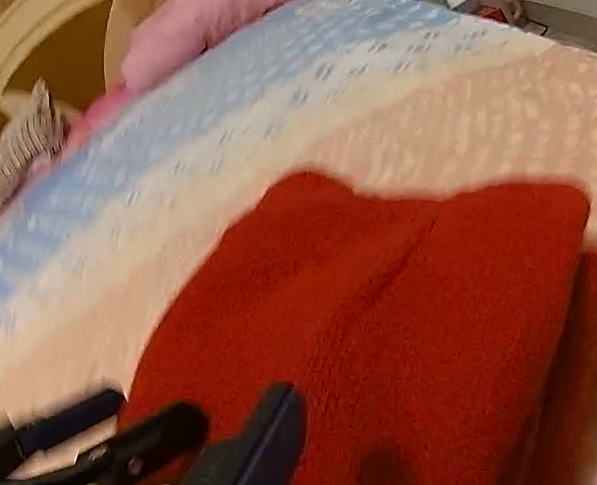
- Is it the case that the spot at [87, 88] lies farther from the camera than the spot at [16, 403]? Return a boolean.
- True
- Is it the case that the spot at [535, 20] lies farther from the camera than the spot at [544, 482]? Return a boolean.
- True
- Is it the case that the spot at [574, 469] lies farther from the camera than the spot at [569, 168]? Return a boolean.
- False
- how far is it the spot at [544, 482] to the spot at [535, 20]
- 2.096m
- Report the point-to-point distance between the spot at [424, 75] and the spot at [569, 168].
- 0.254m
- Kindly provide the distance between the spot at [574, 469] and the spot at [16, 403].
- 0.498m
